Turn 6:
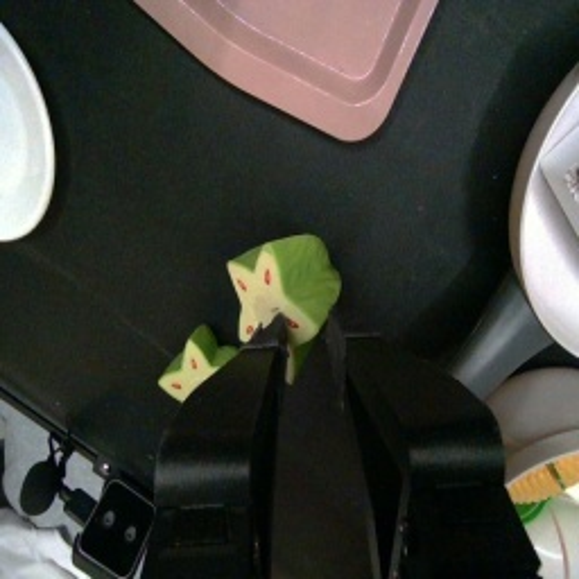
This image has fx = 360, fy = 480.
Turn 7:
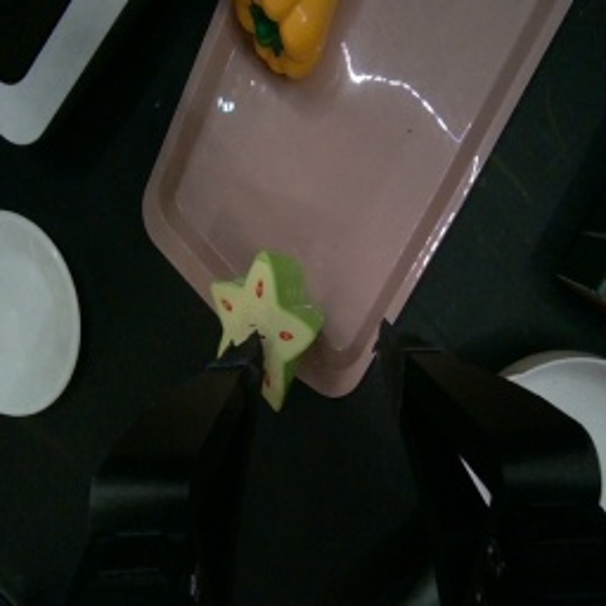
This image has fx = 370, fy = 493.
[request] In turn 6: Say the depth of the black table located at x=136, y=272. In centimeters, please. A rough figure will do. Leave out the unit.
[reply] 21
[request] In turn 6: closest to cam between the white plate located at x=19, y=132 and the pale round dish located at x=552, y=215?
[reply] pale round dish
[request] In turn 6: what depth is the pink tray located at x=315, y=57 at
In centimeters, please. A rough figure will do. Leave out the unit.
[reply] 16
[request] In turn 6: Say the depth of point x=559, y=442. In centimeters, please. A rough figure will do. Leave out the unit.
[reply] 15
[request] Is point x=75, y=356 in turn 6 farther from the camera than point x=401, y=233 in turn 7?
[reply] yes
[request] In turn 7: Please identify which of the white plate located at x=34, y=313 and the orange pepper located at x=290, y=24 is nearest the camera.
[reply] orange pepper
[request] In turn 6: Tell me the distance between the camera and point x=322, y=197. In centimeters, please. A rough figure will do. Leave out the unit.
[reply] 18
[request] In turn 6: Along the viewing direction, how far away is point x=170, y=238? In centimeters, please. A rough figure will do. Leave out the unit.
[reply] 20
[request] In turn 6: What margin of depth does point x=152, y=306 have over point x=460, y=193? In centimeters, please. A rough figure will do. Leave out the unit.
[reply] 5
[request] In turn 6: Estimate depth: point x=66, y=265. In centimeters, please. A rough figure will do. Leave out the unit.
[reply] 22
